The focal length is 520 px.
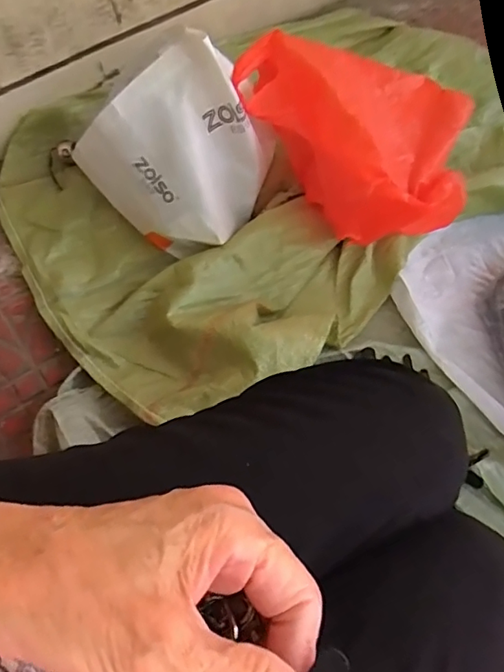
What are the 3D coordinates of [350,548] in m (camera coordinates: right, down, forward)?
(0.056, 0.121, 0.295)

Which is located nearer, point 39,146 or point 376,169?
point 376,169

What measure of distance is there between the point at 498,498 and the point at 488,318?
26.2cm

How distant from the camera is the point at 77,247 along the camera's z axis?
81.8 cm

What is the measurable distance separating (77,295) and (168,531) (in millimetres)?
660

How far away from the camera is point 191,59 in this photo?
0.685 meters

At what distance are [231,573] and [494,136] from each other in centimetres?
93.2

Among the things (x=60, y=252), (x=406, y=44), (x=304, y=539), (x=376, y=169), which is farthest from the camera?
(x=406, y=44)

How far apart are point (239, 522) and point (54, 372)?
2.060 feet

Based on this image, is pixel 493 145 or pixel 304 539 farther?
pixel 493 145

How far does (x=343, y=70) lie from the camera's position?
80.3 centimetres

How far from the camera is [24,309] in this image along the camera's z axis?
78.4 cm

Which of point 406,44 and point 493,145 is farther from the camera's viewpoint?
point 406,44

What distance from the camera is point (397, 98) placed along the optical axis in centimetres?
80.6

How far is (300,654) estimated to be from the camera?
181 mm

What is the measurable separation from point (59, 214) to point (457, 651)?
0.794 metres

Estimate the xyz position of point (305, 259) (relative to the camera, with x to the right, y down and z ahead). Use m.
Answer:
(0.082, -0.118, 0.810)

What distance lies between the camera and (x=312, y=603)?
18.7 centimetres

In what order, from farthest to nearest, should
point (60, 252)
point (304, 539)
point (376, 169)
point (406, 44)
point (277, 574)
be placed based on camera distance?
point (406, 44), point (60, 252), point (376, 169), point (304, 539), point (277, 574)

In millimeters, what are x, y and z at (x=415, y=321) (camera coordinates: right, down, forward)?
(237, -20, 758)

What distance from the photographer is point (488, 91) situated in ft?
3.222

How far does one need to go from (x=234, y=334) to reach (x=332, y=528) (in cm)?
42.2

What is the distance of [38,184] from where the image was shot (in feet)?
2.820
